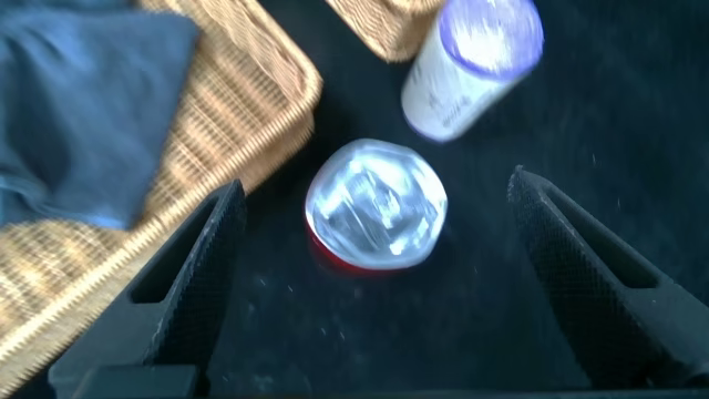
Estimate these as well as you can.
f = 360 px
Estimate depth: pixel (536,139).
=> The distance between the lens and pixel (536,139) is 12.7in.
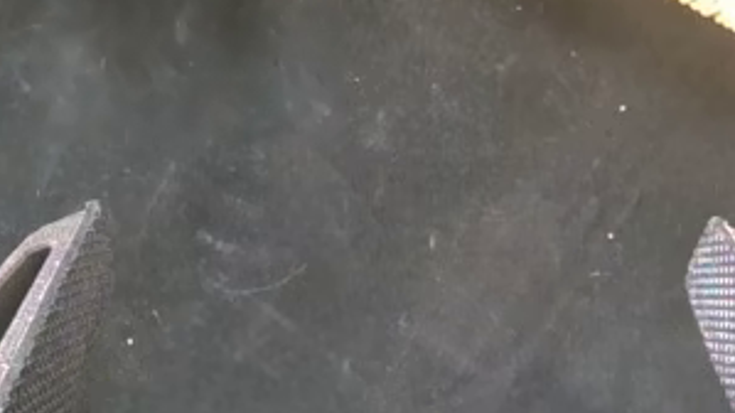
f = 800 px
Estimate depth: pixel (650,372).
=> The distance between the lens and pixel (650,372) is 9.6in.
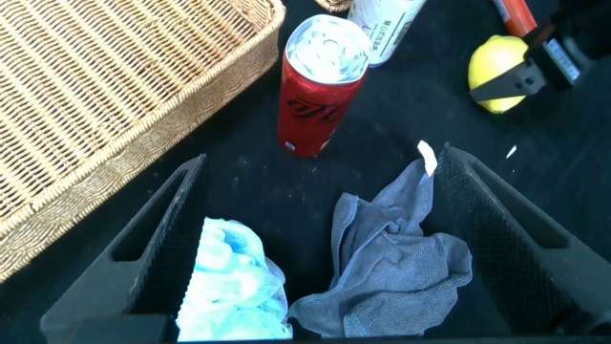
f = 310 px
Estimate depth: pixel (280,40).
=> The distance between the lens and pixel (280,40) is 14.2in.
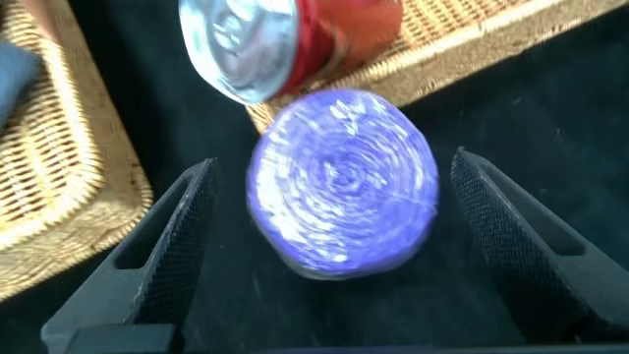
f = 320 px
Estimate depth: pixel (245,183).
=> The distance between the lens and pixel (245,183) is 8.4in.
